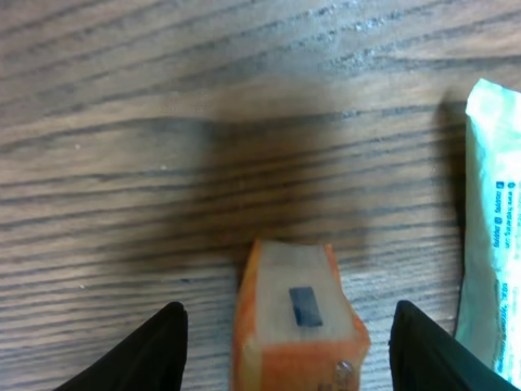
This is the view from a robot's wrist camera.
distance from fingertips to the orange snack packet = 3.2 centimetres
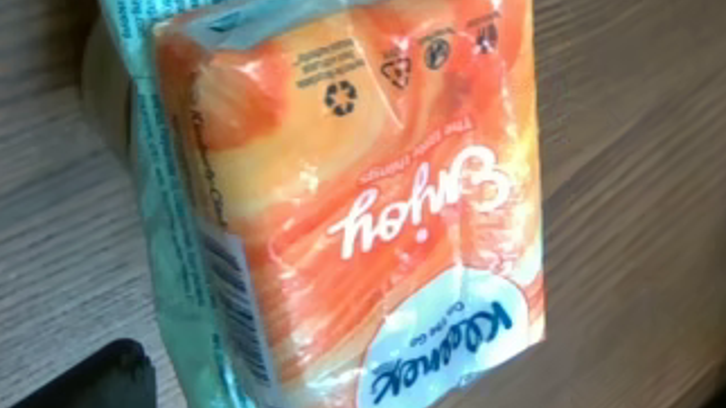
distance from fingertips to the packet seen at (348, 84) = 3.9 centimetres
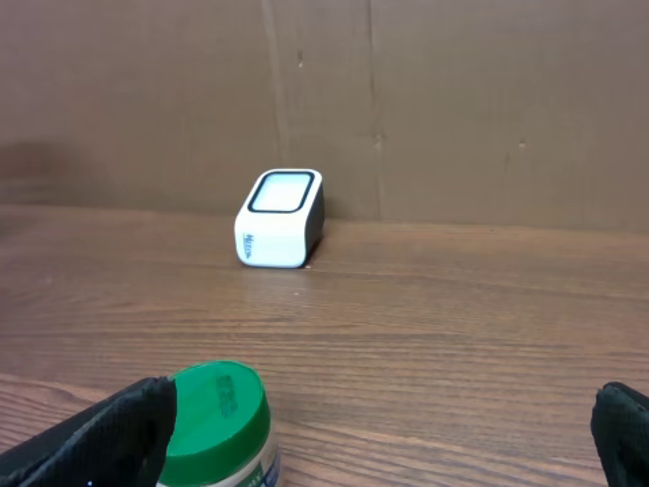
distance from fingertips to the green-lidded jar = 15.6 centimetres
